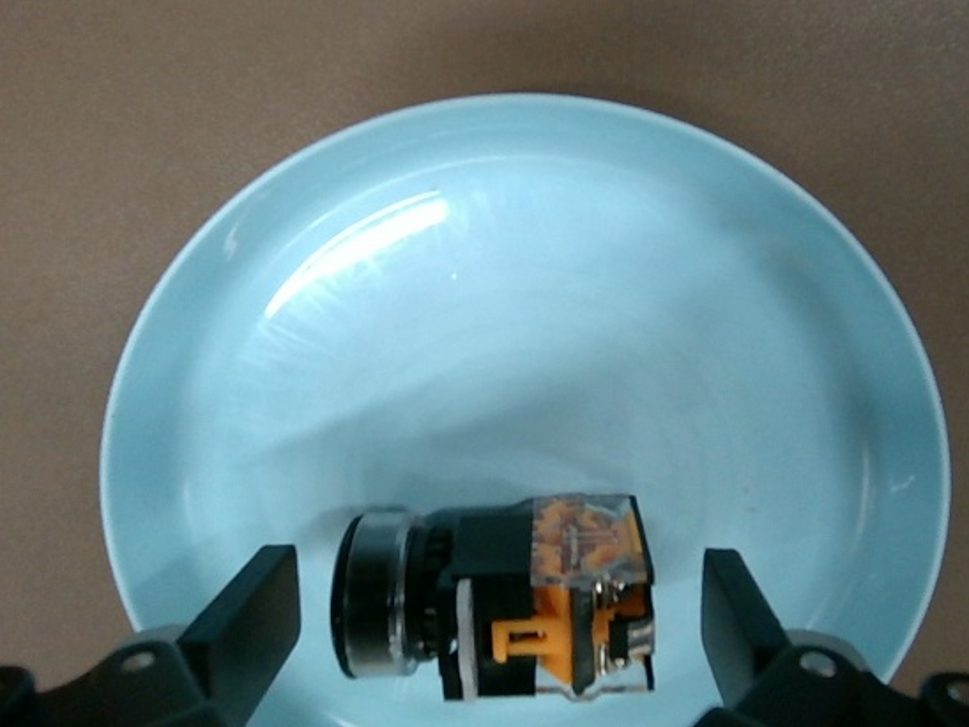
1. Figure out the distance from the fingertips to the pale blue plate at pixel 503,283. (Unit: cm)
7.3
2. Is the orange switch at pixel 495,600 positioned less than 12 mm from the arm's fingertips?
no
